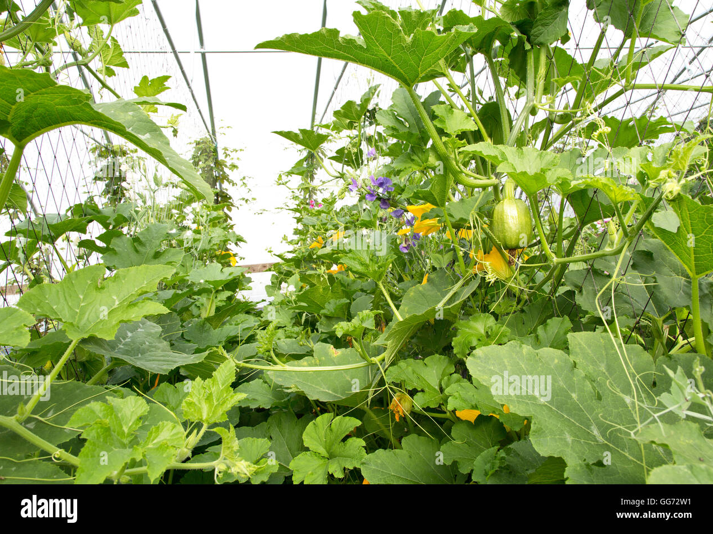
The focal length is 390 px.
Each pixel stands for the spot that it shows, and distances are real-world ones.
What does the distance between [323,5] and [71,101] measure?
4.58 m

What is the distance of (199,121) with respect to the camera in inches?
209

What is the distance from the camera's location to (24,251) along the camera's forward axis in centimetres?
83

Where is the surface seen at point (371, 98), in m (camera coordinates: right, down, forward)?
(0.04, -0.45, 1.03)

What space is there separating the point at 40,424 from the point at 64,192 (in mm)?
1016

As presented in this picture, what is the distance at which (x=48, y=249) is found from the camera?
1.12 meters

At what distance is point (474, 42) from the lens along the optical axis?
707 millimetres

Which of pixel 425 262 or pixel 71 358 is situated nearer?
pixel 71 358

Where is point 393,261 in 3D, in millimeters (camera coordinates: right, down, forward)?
(104, -16, 1067)

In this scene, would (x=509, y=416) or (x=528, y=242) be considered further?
(x=528, y=242)

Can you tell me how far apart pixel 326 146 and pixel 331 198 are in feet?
2.80

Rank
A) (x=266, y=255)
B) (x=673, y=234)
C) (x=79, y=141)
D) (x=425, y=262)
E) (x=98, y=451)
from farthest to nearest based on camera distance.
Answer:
(x=266, y=255)
(x=79, y=141)
(x=425, y=262)
(x=673, y=234)
(x=98, y=451)

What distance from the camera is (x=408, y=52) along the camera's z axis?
54cm

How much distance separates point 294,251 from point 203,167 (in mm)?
3462

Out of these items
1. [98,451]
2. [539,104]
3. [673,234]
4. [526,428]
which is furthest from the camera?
[539,104]

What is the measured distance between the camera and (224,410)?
1.21ft

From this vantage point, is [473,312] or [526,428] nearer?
[526,428]

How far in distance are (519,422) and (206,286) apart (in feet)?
2.99

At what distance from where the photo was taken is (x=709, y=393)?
0.93 ft

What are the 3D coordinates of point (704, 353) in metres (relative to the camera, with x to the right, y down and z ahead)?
(0.42, 0.11, 0.47)

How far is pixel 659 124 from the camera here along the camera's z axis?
2.45 feet

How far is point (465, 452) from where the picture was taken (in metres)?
0.55

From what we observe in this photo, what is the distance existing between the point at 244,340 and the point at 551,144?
94 cm
